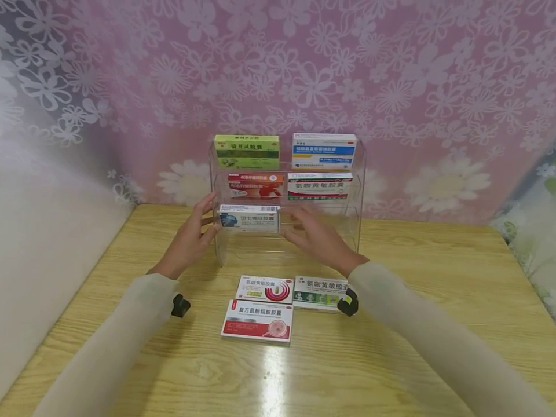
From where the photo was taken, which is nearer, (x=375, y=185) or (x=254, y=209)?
(x=254, y=209)

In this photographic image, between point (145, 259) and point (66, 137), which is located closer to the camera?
point (66, 137)

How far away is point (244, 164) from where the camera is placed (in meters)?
0.585

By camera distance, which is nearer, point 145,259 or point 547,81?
point 547,81

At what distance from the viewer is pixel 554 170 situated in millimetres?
568

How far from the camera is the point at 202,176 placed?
28.10 inches

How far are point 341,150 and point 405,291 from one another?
0.311 metres

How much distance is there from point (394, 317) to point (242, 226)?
35.5 centimetres

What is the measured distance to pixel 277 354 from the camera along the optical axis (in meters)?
0.510

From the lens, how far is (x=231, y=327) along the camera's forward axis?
530 mm

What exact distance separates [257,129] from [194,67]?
0.536 ft

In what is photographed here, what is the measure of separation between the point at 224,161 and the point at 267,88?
0.176m

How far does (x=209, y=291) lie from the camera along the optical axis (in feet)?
1.964

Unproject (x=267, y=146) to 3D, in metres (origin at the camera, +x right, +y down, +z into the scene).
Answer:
(-0.020, -0.135, 0.548)

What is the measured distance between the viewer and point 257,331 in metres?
0.526

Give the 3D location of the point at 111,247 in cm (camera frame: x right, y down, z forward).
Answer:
(-40.1, 10.5, 69.4)

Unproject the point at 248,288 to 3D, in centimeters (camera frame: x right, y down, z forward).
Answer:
(-6.3, 18.9, 60.0)

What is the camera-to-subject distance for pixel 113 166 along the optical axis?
67.6 cm

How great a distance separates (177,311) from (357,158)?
1.539 feet

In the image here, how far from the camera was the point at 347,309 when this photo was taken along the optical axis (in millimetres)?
450

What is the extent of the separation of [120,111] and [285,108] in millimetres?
333
